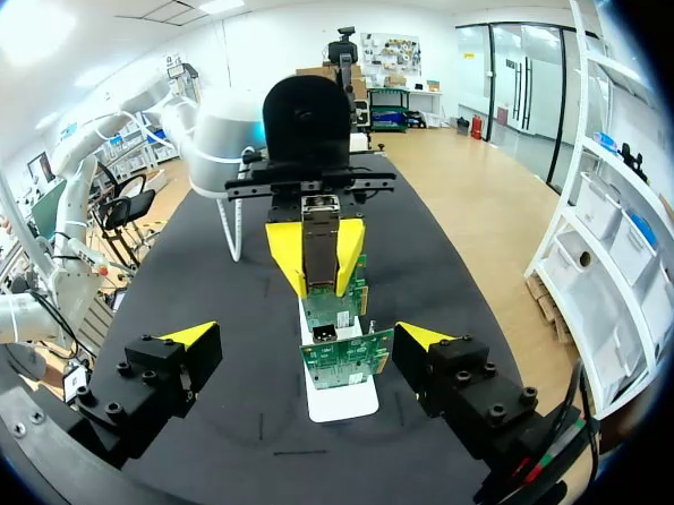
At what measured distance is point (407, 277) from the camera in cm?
37.6

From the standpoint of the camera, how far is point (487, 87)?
9.102 feet

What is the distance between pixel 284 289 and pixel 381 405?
22.9cm

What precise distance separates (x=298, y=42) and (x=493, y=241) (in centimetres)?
376.8

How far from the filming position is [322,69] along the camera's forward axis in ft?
8.68

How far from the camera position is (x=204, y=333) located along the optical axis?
0.08 meters

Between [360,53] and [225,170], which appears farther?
[360,53]

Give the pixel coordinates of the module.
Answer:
(321, 242)

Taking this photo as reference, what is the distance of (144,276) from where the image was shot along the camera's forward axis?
40.3 cm

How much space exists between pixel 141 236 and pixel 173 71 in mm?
3145

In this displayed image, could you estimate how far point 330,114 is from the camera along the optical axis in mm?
146

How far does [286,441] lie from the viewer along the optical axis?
202mm

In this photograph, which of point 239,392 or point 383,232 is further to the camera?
point 383,232

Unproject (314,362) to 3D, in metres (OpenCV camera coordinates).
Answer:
(-0.016, 0.085, 0.170)

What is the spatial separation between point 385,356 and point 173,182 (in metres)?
3.56

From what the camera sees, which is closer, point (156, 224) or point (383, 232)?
point (383, 232)

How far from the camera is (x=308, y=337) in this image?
0.30 metres

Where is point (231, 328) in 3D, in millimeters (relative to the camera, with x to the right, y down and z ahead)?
(-154, 115, 319)
